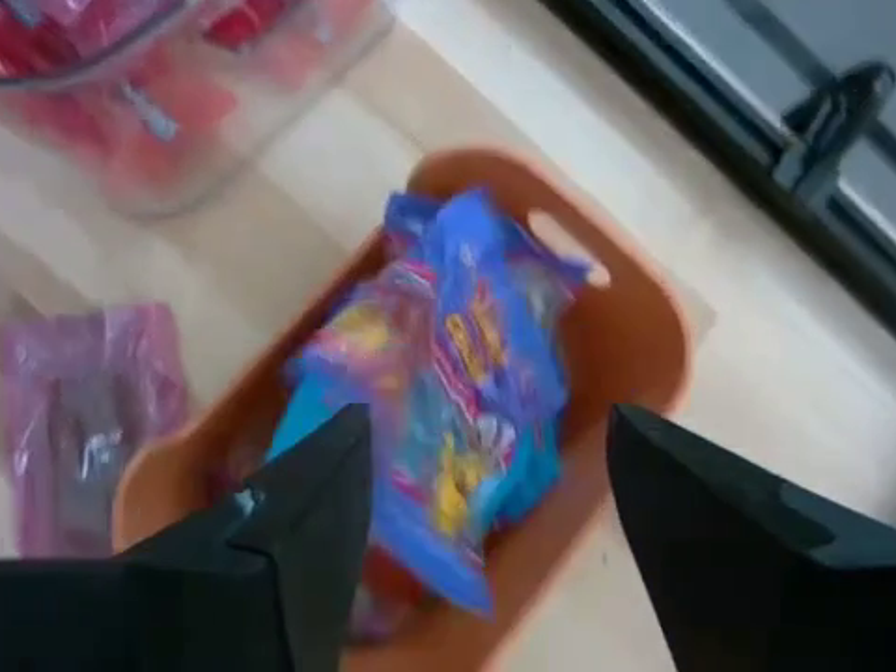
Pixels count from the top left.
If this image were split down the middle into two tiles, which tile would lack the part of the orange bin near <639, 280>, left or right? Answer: left
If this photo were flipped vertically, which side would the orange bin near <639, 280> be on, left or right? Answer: right
